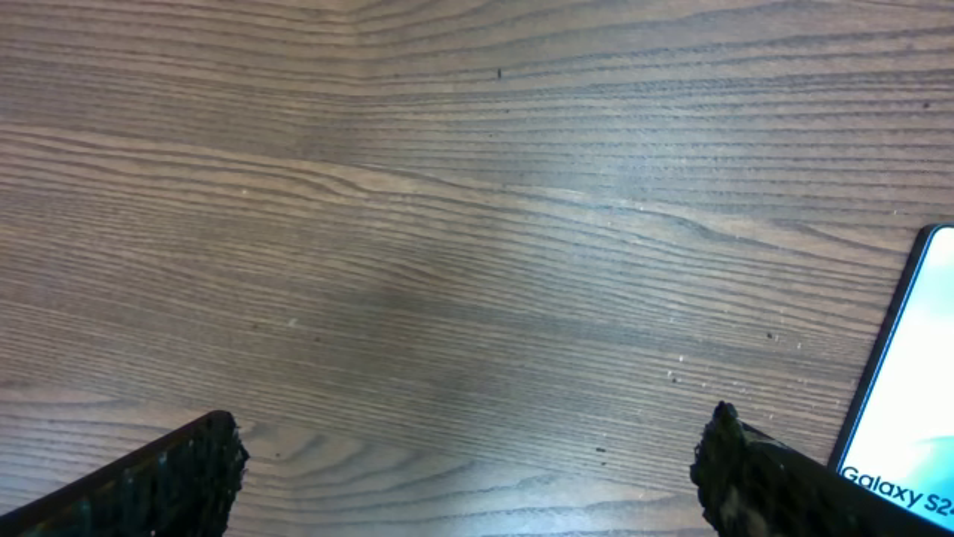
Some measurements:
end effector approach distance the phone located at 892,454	12 cm.
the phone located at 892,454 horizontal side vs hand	Right.
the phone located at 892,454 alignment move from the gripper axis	23 cm to the right, 13 cm down.
